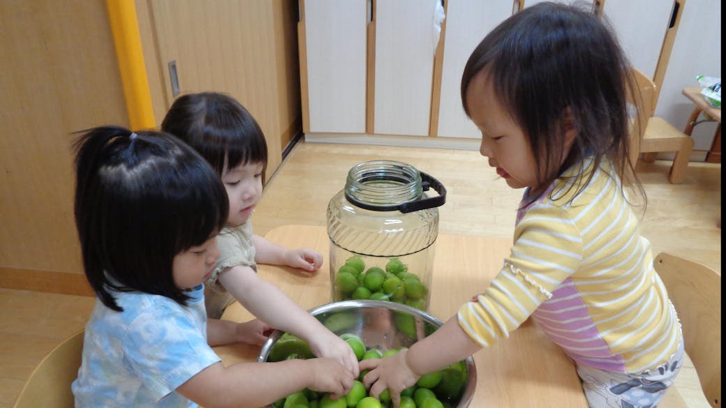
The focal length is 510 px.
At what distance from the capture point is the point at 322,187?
2.63 meters

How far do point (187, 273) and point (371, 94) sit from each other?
2.44 meters

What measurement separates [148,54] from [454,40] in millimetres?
1781

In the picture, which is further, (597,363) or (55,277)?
(55,277)

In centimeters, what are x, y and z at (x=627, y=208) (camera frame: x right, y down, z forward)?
(36, 1, 68)

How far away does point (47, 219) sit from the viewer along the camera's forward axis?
1641 millimetres

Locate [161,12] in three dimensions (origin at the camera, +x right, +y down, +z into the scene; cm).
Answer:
(-58, -55, 146)

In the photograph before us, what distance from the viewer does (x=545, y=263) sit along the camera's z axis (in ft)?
2.02

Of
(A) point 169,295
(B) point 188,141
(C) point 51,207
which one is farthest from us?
(C) point 51,207

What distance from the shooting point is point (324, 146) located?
10.3ft

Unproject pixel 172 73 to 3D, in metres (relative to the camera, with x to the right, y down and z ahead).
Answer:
(-0.58, -0.40, 1.55)

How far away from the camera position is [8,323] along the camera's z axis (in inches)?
66.1

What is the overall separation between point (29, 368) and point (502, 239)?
141cm

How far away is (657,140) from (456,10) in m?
1.24

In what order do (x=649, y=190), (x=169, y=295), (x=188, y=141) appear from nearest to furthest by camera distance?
(x=169, y=295) → (x=188, y=141) → (x=649, y=190)

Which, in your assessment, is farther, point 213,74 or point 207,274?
point 213,74

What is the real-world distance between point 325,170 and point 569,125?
7.35 feet

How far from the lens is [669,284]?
3.01 feet

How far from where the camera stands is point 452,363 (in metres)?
0.65

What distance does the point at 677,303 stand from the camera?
0.89 m

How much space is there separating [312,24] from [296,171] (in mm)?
814

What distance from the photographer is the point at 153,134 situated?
61 centimetres

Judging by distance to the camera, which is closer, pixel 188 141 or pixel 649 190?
pixel 188 141
